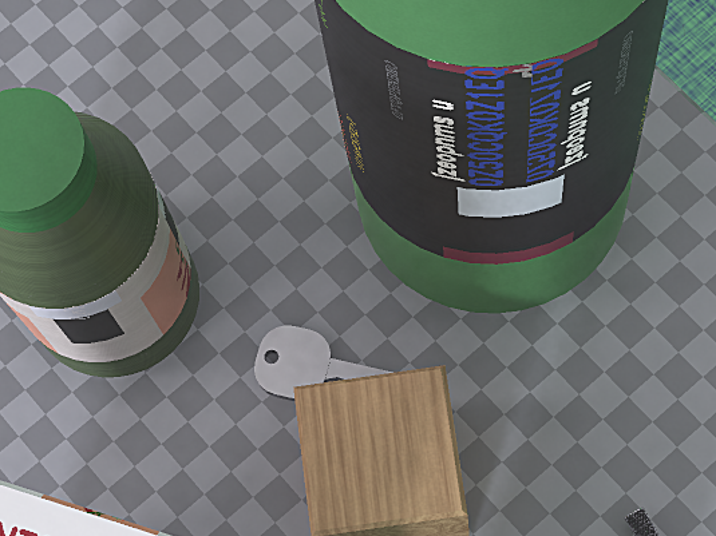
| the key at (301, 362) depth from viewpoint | 45.6 centimeters |
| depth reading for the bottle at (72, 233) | 38.6 centimeters |
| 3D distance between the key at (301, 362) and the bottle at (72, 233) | 9.2 centimeters |
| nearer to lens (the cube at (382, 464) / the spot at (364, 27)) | the spot at (364, 27) |
